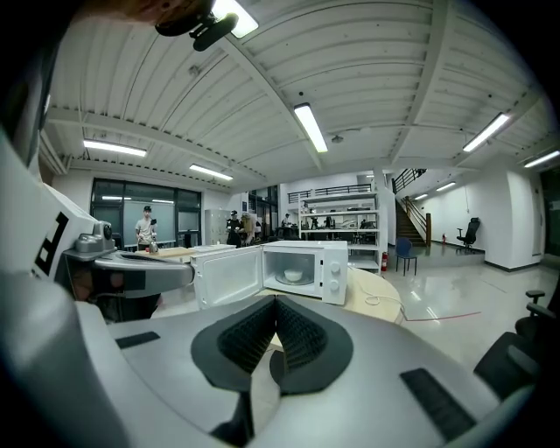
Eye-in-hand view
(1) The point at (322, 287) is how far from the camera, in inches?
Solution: around 21.6 inches
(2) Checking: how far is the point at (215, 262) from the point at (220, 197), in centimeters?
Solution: around 509.5 centimeters
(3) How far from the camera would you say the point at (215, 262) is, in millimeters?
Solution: around 491 millimeters
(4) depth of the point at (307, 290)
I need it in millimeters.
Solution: around 594 millimeters
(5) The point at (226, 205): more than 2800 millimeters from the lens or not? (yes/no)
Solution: yes
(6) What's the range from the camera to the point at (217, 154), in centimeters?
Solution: around 270.3 centimeters
